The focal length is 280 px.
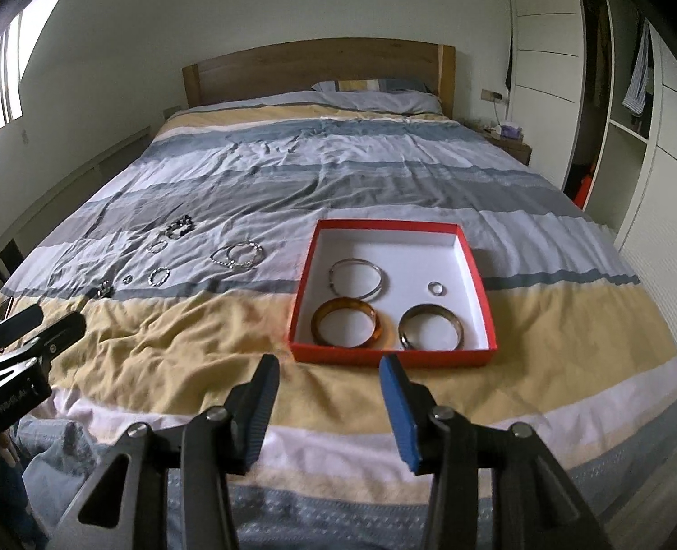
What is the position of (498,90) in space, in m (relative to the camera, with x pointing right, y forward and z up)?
(1.176, 1.437, 1.364)

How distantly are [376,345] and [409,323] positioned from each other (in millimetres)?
48

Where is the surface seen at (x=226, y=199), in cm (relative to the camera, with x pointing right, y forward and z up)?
(-23.5, 53.8, 16.2)

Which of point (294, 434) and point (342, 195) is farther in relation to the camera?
point (342, 195)

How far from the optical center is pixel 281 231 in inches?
17.25

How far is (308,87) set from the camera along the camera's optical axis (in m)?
1.49

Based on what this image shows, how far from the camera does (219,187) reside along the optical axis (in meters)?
0.59

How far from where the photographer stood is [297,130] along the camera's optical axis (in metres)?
0.99

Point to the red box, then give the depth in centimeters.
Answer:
(424, 358), 23.9 centimeters

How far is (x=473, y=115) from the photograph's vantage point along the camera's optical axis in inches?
63.02

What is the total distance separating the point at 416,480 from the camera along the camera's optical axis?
0.537ft

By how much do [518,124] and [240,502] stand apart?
227.8 centimetres

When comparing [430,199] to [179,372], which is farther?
[430,199]

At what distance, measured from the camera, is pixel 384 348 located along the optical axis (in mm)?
277

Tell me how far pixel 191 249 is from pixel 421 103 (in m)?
1.46

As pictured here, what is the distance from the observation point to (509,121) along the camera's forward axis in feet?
5.00

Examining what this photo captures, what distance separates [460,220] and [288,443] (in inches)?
16.50

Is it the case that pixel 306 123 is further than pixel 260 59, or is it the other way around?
pixel 260 59
